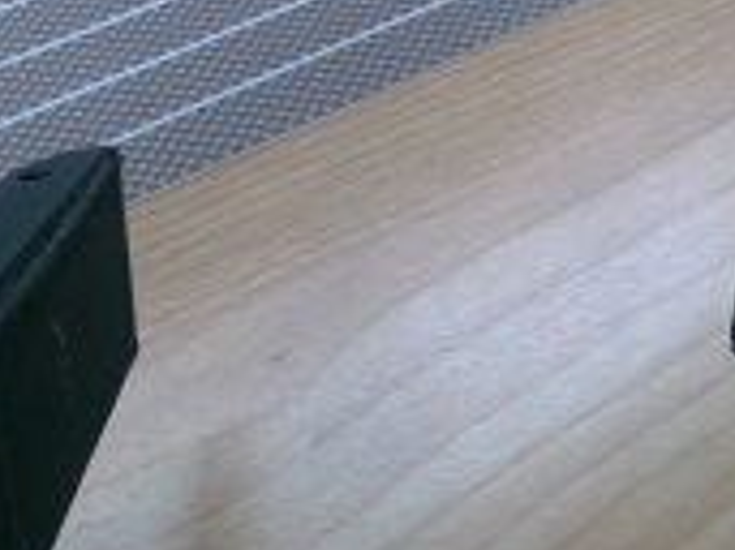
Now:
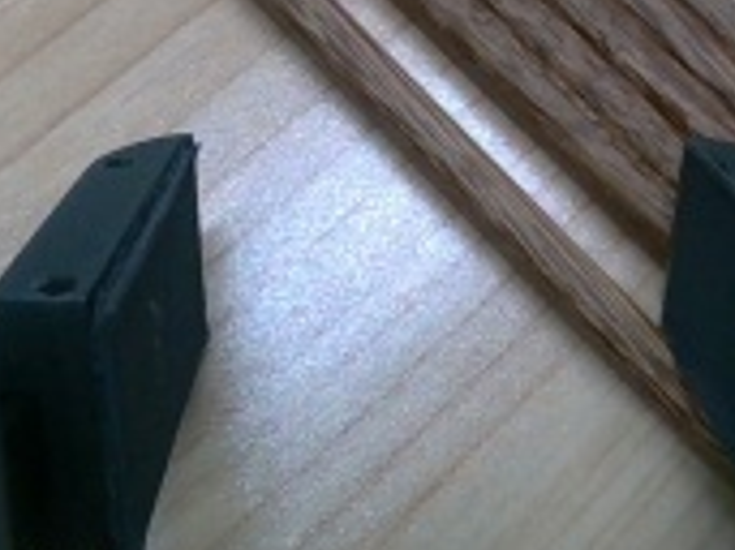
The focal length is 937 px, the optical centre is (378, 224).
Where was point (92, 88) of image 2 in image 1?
out of view
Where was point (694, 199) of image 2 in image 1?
on the gripper
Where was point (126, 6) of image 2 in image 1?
out of view
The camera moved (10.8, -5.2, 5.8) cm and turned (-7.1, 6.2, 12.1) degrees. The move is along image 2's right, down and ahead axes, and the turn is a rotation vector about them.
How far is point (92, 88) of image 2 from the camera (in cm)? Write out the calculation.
Same point in image 1: out of view, so can't triangulate
Depth by eye ≈ 11.8 cm
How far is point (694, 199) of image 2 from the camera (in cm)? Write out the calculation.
Same point in image 1: it moves with the camera, so can't triangulate
Depth by eye ≈ 9.0 cm
